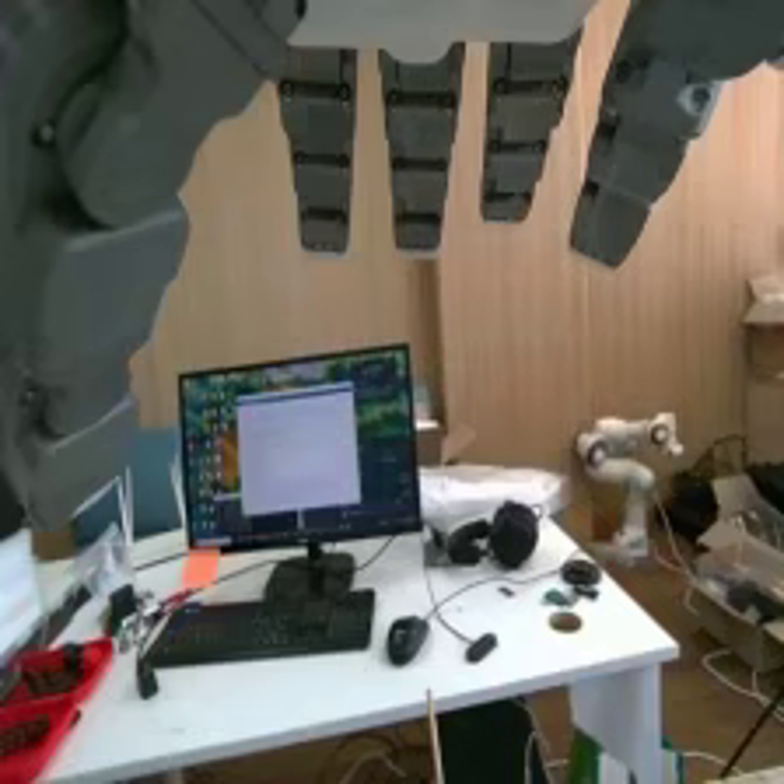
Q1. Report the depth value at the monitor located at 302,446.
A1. 1.087 m

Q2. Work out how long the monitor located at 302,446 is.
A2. 0.536 m

